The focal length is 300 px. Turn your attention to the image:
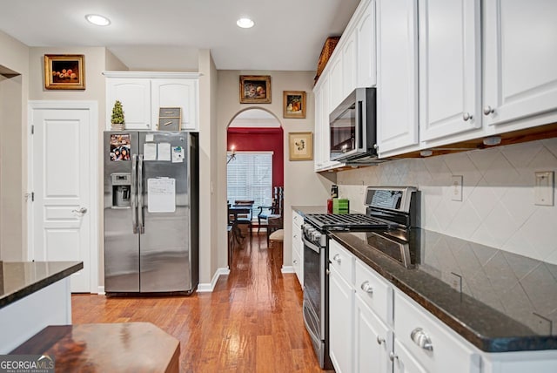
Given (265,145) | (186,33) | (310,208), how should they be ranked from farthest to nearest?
(265,145)
(310,208)
(186,33)

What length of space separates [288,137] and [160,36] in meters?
1.89

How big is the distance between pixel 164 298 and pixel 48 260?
140 cm

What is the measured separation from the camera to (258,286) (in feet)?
11.9

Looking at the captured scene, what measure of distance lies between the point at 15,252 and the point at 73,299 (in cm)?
81

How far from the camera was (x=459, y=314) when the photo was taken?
689mm

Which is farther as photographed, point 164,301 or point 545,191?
point 164,301

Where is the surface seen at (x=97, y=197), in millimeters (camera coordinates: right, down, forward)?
(-2035, 122, 3404)

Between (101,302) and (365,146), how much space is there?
306 centimetres

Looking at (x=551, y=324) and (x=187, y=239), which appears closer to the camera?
(x=551, y=324)

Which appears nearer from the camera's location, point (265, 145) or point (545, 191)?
point (545, 191)

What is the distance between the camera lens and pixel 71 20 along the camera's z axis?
286 cm

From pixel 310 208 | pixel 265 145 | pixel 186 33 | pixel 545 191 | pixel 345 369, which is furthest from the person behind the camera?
pixel 265 145

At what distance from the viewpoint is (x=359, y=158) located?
2.27 metres

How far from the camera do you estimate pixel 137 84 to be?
136 inches

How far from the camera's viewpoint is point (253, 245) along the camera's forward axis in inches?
239

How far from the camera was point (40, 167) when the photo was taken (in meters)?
3.36

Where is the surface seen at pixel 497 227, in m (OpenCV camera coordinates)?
(0.94, 0.18, 1.30)

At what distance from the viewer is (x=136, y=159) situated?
3.20 m

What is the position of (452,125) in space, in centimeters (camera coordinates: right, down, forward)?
(67, -24, 117)

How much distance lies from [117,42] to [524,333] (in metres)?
3.96

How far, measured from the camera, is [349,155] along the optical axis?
2.21 meters

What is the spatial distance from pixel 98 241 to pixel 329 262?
2762 mm
